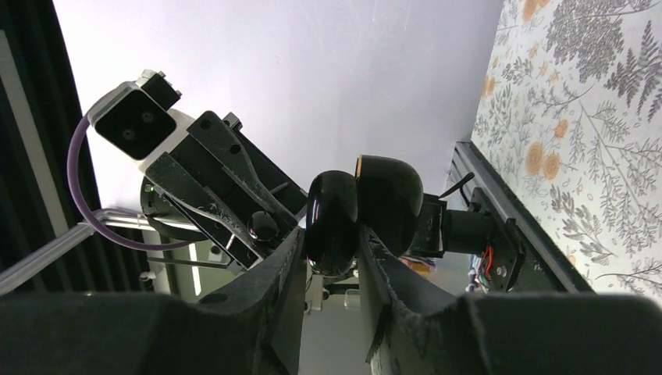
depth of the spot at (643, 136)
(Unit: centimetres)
Roughly 24.0 centimetres from the viewpoint.

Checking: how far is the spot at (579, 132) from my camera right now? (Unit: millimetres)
About 314 millimetres.

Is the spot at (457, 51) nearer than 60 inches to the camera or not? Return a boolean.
True

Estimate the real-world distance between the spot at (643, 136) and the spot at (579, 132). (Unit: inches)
I'd say 3.0 inches.

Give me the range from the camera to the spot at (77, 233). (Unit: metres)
The depth is 0.867 metres.

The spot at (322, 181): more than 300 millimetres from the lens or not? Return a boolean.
False

